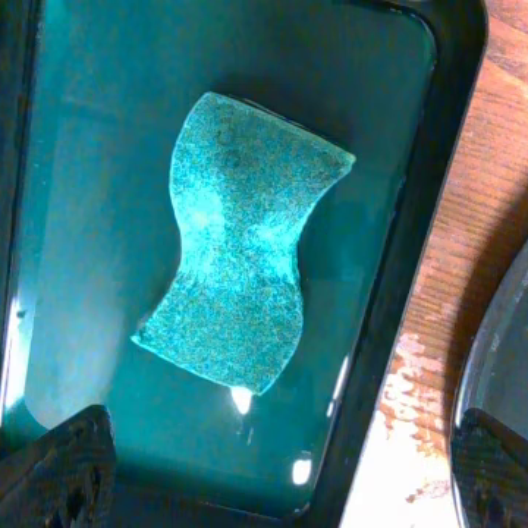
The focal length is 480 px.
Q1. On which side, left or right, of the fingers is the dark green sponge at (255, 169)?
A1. left

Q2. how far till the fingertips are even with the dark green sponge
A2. 127 mm

